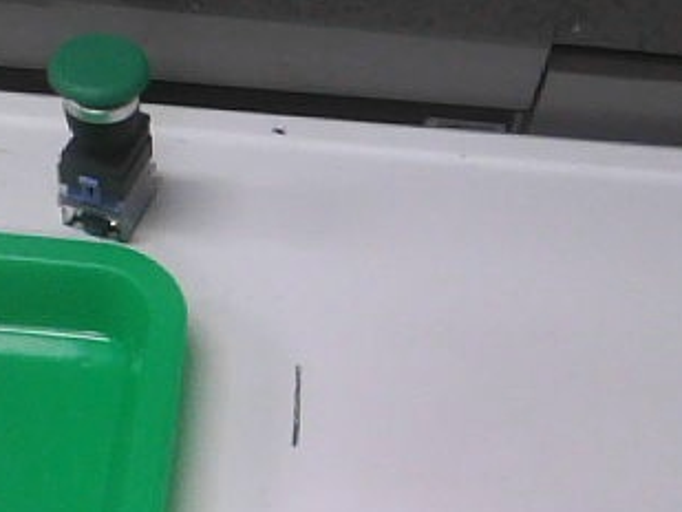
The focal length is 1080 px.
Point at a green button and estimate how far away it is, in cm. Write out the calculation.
Location: (100, 71)
Edges: (54, 55), (146, 86)
Size in the image = sqrt((146 - 54)**2 + (86 - 55)**2) = 97 px
Actual size ~ 3.6 cm
Depth = focal length * actual size / size in the image = 1080 * 3.6 / 97 = 40.1 cm
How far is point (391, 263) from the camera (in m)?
0.457
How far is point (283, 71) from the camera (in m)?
0.498
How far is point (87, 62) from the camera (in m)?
0.403
